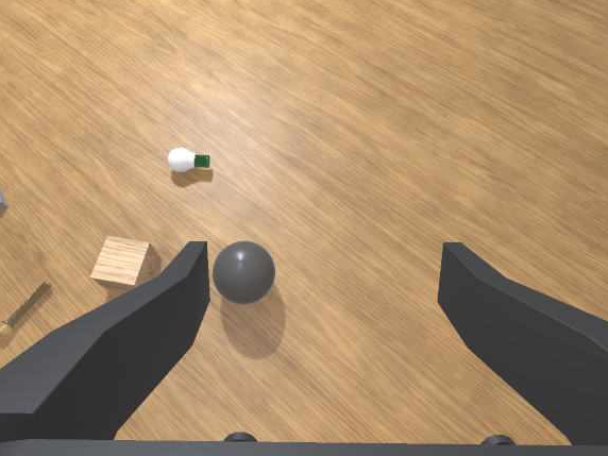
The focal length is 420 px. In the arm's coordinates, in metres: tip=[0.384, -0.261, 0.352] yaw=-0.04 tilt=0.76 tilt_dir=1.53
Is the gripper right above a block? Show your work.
Block: pixel (125, 264)
Spot straight below the gripper: (301, 375)
Error right in the picture ≈ -0.184 m
Error up in the picture ≈ 0.101 m
Picture right, in the arm's axes = (cos(yaw), sin(yaw)) = (cos(-0.04), sin(-0.04)) = (0.999, -0.040)
Picture up, in the arm's axes = (-sin(yaw), cos(yaw)) = (0.040, 0.999)
Move = error right × picture right + error up × picture up = -0.184 × (0.999, -0.040) + 0.101 × (0.040, 0.999) = (-0.180, 0.108) m
Target = tip + move = (0.384, -0.261) + (-0.180, 0.108) = (0.204, -0.153) m
Distance to move = √((-0.180)² + 0.108²) = 0.210 m
Lined up (within 0.02 m)? 0.210 ≥ 0.02, so no
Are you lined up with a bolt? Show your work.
Bolt: pixel (21, 310)
Spot straight below the gripper: (301, 375)
Error right in the picture ≈ -0.301 m
Error up in the picture ≈ 0.060 m
Picture right, in the arm's axes = (cos(yaw), sin(yaw)) = (cos(-0.04), sin(-0.04)) = (0.999, -0.040)
Picture up, in the arm's axes = (-sin(yaw), cos(yaw)) = (0.040, 0.999)
Move = error right × picture right + error up × picture up = -0.301 × (0.999, -0.040) + 0.060 × (0.040, 0.999) = (-0.298, 0.072) m
Target = tip + move = (0.384, -0.261) + (-0.298, 0.072) = (0.086, -0.189) m
Distance to move = √((-0.298)² + 0.072²) = 0.307 m
Lined up (within 0.02 m)? 0.307 ≥ 0.02, so no
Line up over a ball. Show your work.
Ball: pixel (243, 272)
Spot straight below the gripper: (301, 375)
Error right in the picture ≈ -0.059 m
Error up in the picture ≈ 0.087 m
Picture right, in the arm's axes = (cos(yaw), sin(yaw)) = (cos(-0.04), sin(-0.04)) = (0.999, -0.040)
Picture up, in the arm's axes = (-sin(yaw), cos(yaw)) = (0.040, 0.999)
Move = error right × picture right + error up × picture up = -0.059 × (0.999, -0.040) + 0.087 × (0.040, 0.999) = (-0.055, 0.089) m
Target = tip + move = (0.384, -0.261) + (-0.055, 0.089) = (0.329, -0.172) m
Distance to move = √((-0.055)² + 0.089²) = 0.105 m
Already lined up (within 0.02 m)? 0.105 ≥ 0.02, so no
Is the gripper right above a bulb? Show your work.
Bulb: pixel (186, 159)
Spot straight below the gripper: (301, 375)
Error right in the picture ≈ -0.144 m
Error up in the picture ≈ 0.245 m
Picture right, in the arm's axes = (cos(yaw), sin(yaw)) = (cos(-0.04), sin(-0.04)) = (0.999, -0.040)
Picture up, in the arm's axes = (-sin(yaw), cos(yaw)) = (0.040, 0.999)
Move = error right × picture right + error up × picture up = -0.144 × (0.999, -0.040) + 0.245 × (0.040, 0.999) = (-0.134, 0.251) m
Target = tip + move = (0.384, -0.261) + (-0.134, 0.251) = (0.250, -0.010) m
Distance to move = √((-0.134)² + 0.251²) = 0.285 m
Lined up (within 0.02 m)? 0.285 ≥ 0.02, so no
